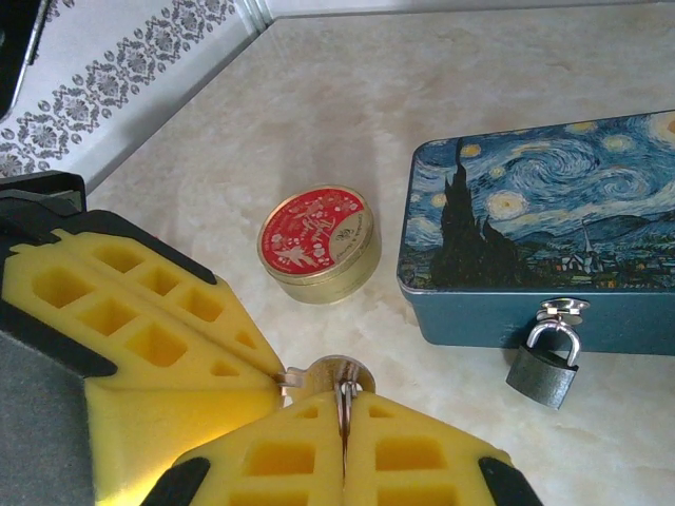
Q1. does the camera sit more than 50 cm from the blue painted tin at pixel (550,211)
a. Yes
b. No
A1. b

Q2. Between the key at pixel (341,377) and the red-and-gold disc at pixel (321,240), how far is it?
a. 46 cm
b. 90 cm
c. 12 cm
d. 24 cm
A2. d

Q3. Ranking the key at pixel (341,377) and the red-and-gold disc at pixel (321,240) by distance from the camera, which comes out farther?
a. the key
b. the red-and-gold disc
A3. b

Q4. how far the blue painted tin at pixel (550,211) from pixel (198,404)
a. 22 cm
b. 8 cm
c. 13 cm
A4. a

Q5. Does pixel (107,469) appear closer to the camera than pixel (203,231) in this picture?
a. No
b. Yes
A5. b

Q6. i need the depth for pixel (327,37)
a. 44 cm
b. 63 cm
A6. b

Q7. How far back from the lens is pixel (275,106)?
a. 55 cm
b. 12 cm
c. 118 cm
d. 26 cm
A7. a

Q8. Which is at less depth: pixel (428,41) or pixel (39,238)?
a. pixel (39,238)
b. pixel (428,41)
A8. a

